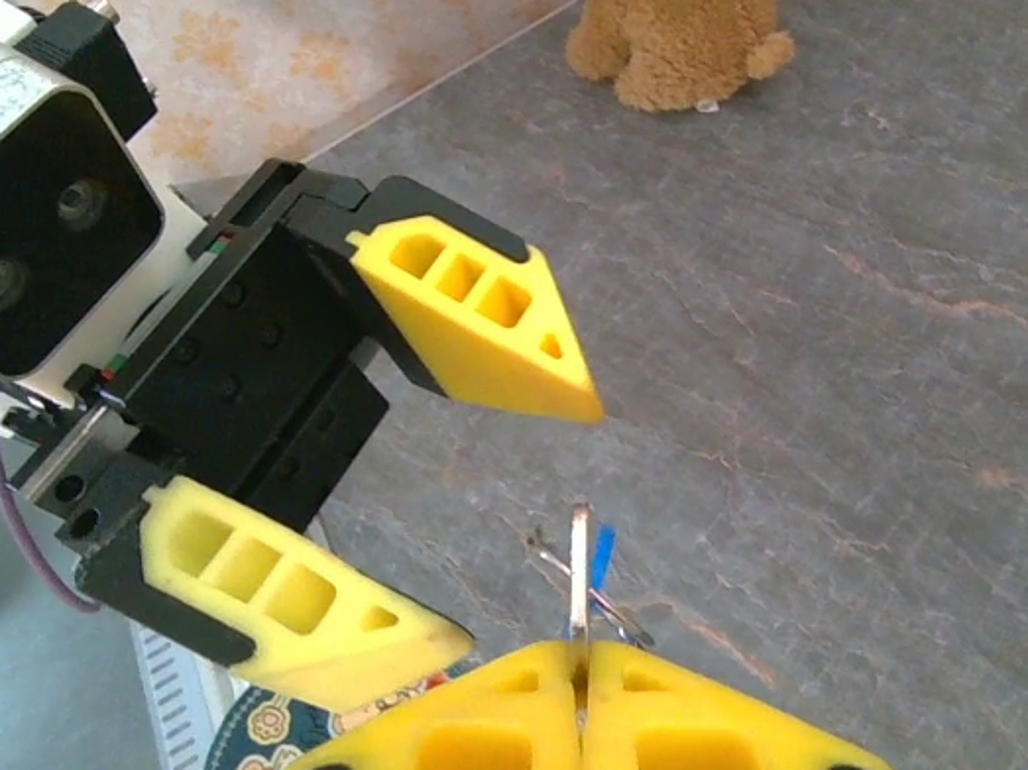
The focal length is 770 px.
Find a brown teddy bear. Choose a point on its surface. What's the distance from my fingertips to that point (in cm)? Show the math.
Where the fingertips would meet: at (590, 681), depth ≈ 9.3 cm
Brown teddy bear: at (679, 24), depth ≈ 54.5 cm
Ahead = object depth - fingertip depth = 54.5 - 9.3 = 45.2 cm
Right of the fingertips ≈ 6.5 cm
Down from the fingertips ≈ -29.7 cm
Distance = √(ahead² + right² + down²) = √(45.2² + 6.5² + (-29.7)²) = 54.5 cm
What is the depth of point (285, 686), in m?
0.14
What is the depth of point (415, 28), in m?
0.72
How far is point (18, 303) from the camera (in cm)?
13.2
